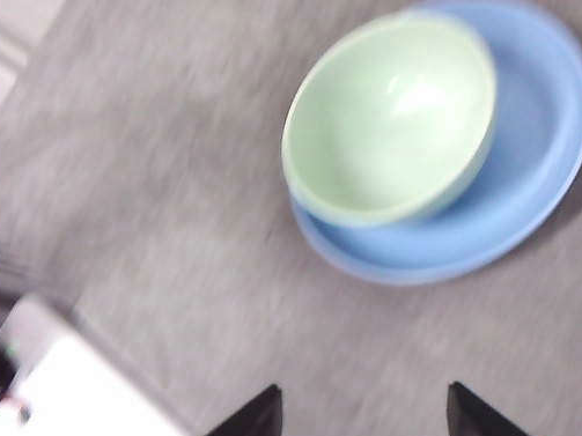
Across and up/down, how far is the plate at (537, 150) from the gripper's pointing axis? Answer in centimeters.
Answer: 10.6 centimeters right; 2.8 centimeters up.
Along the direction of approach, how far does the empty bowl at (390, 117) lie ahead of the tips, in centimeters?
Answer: 28.0 centimeters.
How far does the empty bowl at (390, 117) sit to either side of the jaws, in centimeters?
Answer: 2.0 centimeters right.
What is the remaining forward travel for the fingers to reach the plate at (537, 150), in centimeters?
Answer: 21.9 centimeters.
